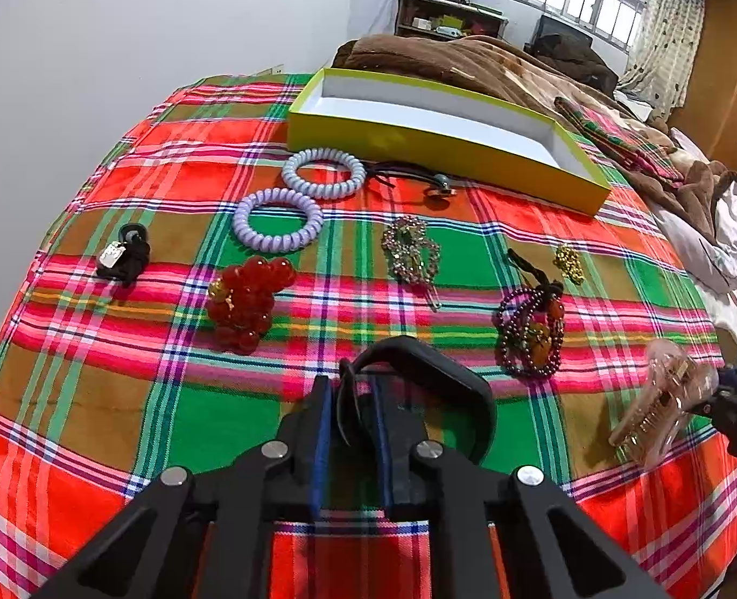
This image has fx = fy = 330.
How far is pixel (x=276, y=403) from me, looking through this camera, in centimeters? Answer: Approximately 12.1 centimeters.
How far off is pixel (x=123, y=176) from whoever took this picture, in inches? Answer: 7.5 inches or so.
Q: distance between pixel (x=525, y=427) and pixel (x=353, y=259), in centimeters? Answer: 11.7 centimeters
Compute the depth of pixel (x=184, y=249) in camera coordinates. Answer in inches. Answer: Somewhere near 6.3 inches.
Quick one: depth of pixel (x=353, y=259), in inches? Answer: Depth: 6.7 inches.
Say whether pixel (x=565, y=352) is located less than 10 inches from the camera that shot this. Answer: yes
